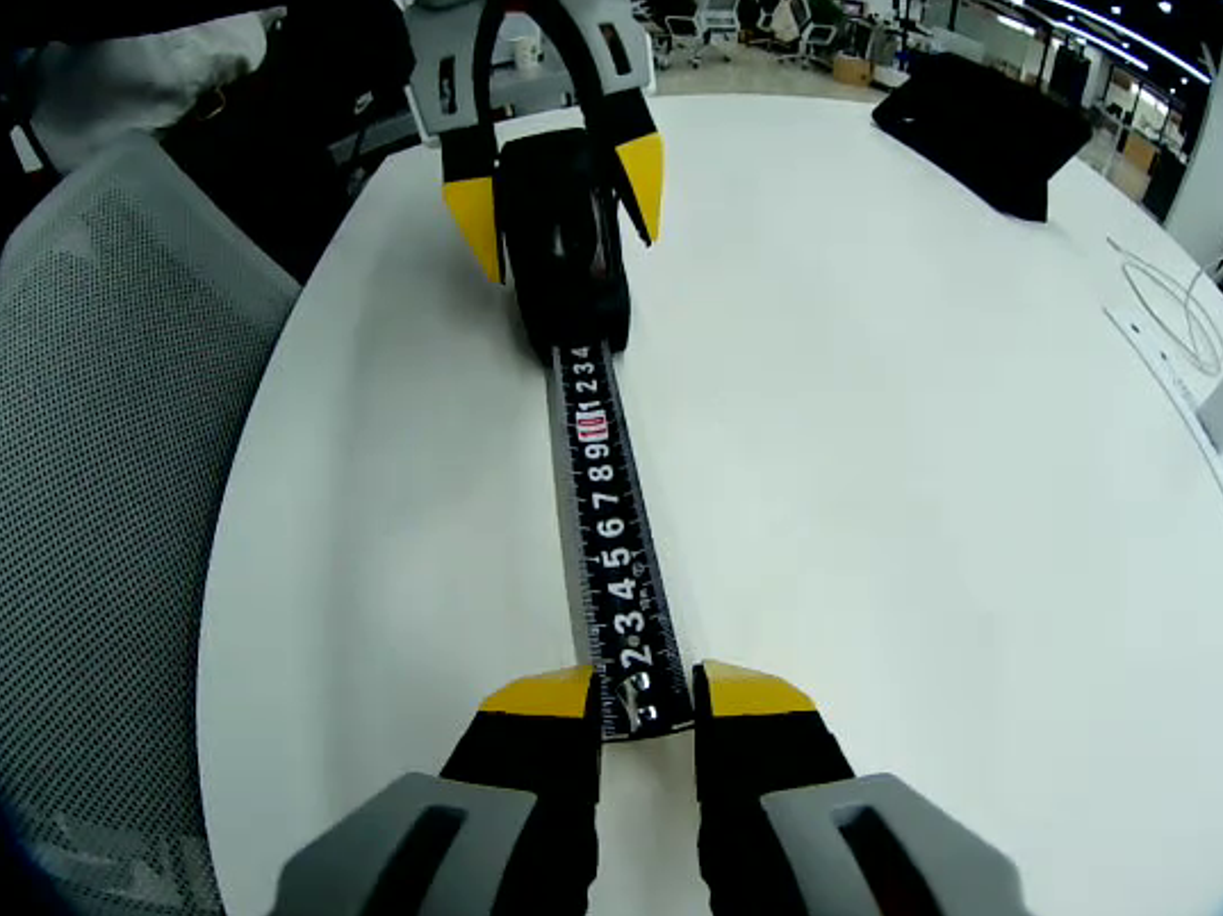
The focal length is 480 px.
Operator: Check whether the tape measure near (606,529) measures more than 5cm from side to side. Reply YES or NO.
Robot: NO.
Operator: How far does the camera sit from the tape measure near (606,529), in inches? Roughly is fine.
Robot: 6in.
